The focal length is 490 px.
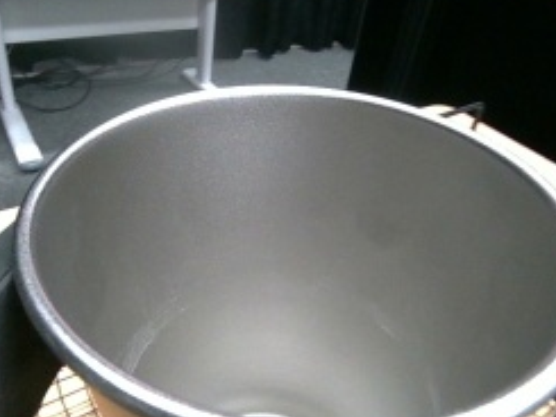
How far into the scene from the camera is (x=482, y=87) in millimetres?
1334

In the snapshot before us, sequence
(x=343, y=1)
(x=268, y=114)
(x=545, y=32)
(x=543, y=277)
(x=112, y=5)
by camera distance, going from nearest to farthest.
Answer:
(x=543, y=277), (x=268, y=114), (x=545, y=32), (x=112, y=5), (x=343, y=1)

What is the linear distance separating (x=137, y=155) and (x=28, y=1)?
5.497ft

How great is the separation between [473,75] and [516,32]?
0.493ft

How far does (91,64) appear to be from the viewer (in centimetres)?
194.5

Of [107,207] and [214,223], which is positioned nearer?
[107,207]

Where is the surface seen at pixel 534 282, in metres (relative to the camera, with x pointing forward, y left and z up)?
(0.081, -0.040, -0.012)

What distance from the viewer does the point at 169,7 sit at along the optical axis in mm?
1702

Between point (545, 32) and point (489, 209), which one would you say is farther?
point (545, 32)

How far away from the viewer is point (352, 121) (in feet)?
0.348

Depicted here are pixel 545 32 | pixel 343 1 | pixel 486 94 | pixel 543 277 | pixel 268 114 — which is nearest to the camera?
pixel 543 277

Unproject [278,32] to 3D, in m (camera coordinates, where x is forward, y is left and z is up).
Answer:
(2.293, 0.005, 0.820)

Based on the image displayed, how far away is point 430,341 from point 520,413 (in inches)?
2.00

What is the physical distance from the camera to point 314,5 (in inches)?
92.43

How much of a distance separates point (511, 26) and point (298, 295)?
52.15 inches

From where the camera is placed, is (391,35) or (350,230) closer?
(350,230)

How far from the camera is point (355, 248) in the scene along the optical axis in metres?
0.117

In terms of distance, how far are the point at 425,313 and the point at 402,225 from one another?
0.019 m

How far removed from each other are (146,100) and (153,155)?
1.791m

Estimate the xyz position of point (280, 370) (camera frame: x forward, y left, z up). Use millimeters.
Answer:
(136, 0, -44)

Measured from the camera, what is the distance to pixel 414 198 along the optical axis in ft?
0.339

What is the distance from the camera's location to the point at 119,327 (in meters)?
0.096

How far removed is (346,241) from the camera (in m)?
0.118
